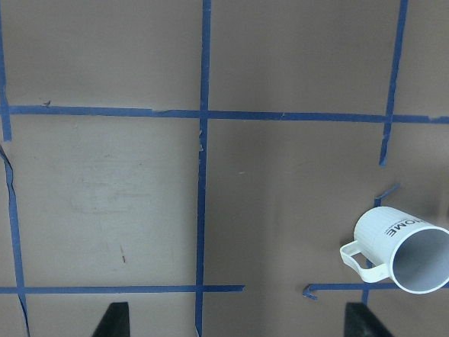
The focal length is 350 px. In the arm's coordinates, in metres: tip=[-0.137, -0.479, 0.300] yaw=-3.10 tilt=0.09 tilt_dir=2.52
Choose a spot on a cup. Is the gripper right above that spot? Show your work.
Cup: at (407, 249)
Going straight down, the gripper lands at: (201, 189)
Gap right in the picture: about 0.267 m
Gap up in the picture: about -0.082 m
Picture right, in the arm's axes = (cos(yaw), sin(yaw)) = (cos(-3.10), sin(-3.10)) = (-0.999, -0.042)
Picture up, in the arm's axes = (-sin(yaw), cos(yaw)) = (0.042, -0.999)
Move = gap right * picture right + gap up * picture up = 0.267 * (-0.999, -0.042) + (-0.082) * (0.042, -0.999) = (-0.270, 0.071) m
Target = tip + move = (-0.137, -0.479) + (-0.270, 0.071) = (-0.407, -0.408) m
Distance to move = sqrt((-0.270)^2 + 0.071^2) = 0.279 m
Lined up (within 0.02 m)? 0.279 >= 0.02, so no
